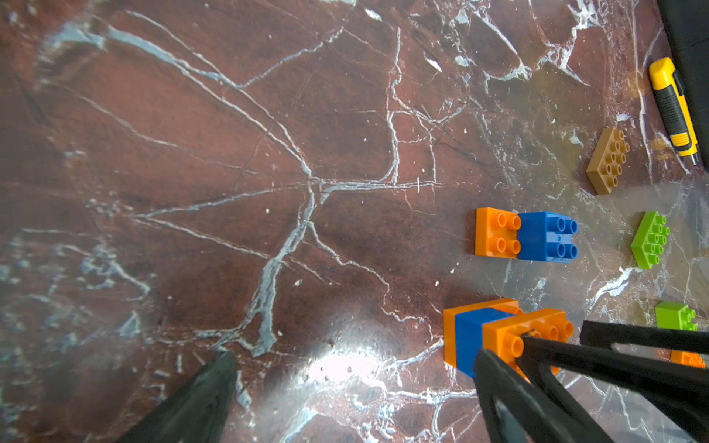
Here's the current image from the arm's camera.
Quick one, camera's view: which side of the lime-green brick located at x=643, y=253 is closer to the gripper, right or left?
left
Is it false that the lime-green brick located at x=643, y=253 sits right of the photo's centre?
no
